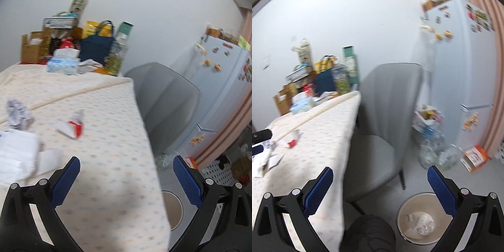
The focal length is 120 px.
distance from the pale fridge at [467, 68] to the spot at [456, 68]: 0.11 metres
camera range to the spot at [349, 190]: 0.49 metres
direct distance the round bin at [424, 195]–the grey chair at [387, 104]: 0.51 metres
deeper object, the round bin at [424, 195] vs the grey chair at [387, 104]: The grey chair
